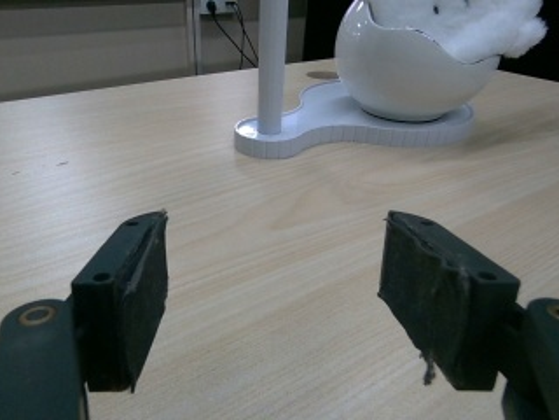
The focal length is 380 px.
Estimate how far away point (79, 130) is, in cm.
34.5
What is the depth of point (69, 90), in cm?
136.4
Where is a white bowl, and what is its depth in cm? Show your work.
Position in the image: (407, 83)
Endpoints: (336, 43), (468, 99)
Size in the image = √((468 - 336)² + (99 - 43)²) = 143 px
True size ≈ 11.7 cm
Depth = focal length · true size / size in the image = 380 · 11.7 / 143 = 31.1 cm
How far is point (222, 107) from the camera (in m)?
0.400
